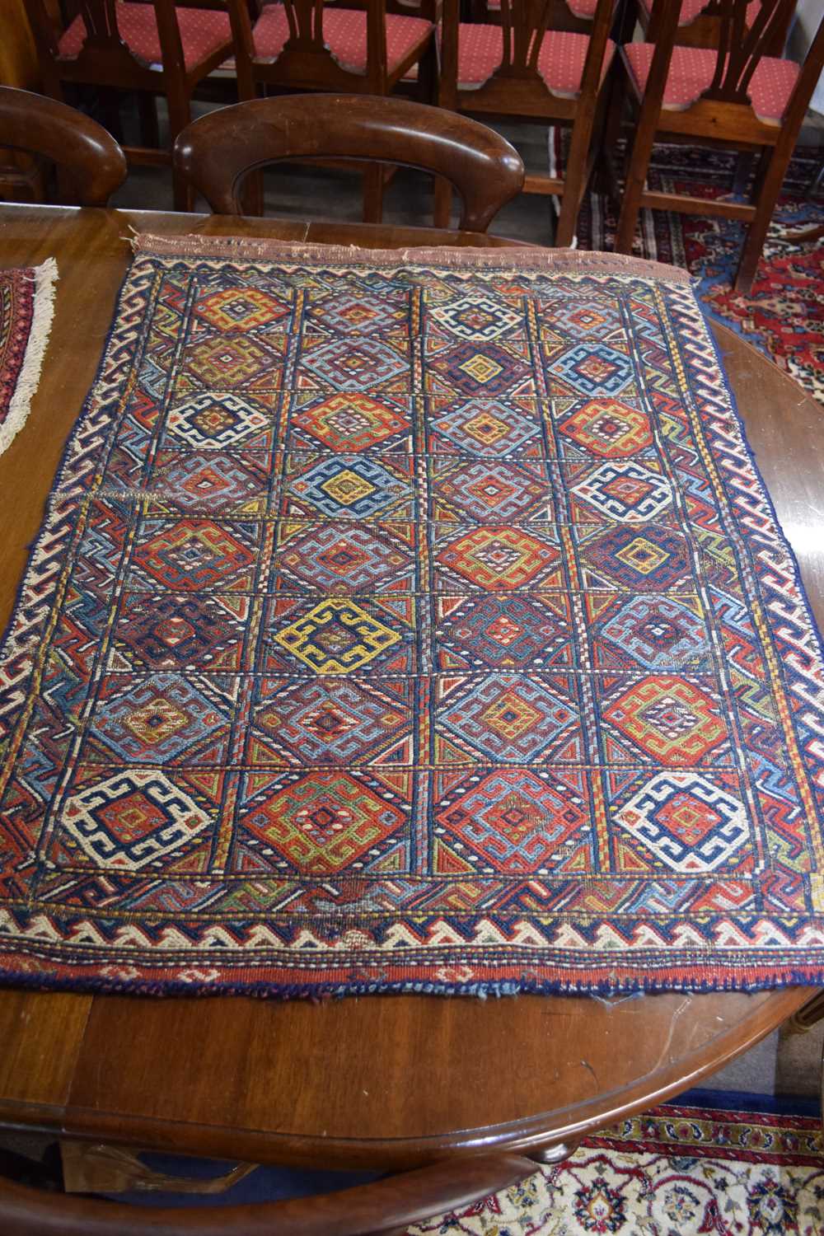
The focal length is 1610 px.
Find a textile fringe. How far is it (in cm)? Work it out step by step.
Position in the image: (413, 252)
Opposite edges: (131, 242), (690, 277)
Size in pixels = sqrt((690 - 131)^2 + (277 - 242)^2) = 560 px
Actual size ≈ 77.9 cm
Distance from the camera = focal length * actual size / size in pixels = 1610 * 77.9 / 560 = 224.0 cm
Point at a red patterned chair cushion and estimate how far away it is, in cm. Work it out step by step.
Position in the image: (702, 73)
Opposite edges: (628, 64), (792, 91)
Size in pixels = sqrt((792 - 628)^2 + (91 - 64)^2) = 166 px
Actual size ≈ 37.3 cm
Distance from the camera = focal length * actual size / size in pixels = 1610 * 37.3 / 166 = 361.8 cm
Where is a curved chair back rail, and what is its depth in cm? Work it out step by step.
Position in the image: (350, 138)
Opposite edges: (180, 136), (520, 158)
Size in pixels = sqrt((520 - 180)^2 + (158 - 136)^2) = 341 px
Actual size ≈ 49.0 cm
Distance from the camera = focal length * actual size / size in pixels = 1610 * 49.0 / 341 = 231.3 cm
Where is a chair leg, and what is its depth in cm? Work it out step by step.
Position in the image: (760, 222)
Opposite edges: (739, 294), (781, 151)
Size in pixels = sqrt((781 - 739)^2 + (294 - 151)^2) = 149 px
Actual size ≈ 33.8 cm
Distance from the camera = focal length * actual size / size in pixels = 1610 * 33.8 / 149 = 365.2 cm
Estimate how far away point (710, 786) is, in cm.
169.3
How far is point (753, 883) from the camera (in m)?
1.637
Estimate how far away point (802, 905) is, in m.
1.630
